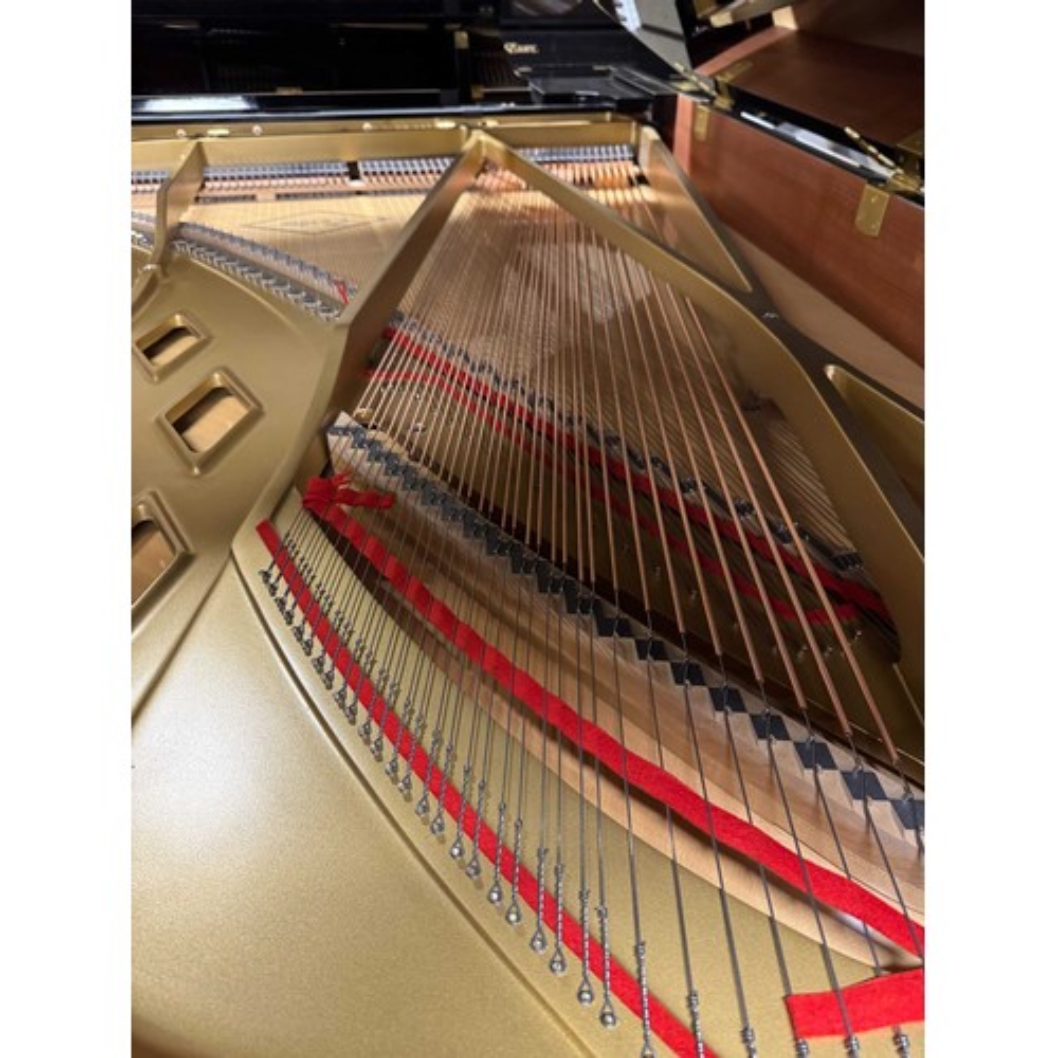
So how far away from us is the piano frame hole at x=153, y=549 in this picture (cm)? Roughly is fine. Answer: Approximately 115 centimeters.
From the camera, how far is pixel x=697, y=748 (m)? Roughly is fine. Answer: Approximately 0.93 meters.
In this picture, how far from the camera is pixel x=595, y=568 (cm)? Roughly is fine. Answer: Approximately 112 centimeters.
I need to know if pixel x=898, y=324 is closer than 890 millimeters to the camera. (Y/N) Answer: N.
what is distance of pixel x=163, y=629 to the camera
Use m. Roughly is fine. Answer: Approximately 1.00 meters.
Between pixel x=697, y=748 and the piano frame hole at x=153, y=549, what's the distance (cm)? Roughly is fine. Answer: Approximately 46 centimeters.
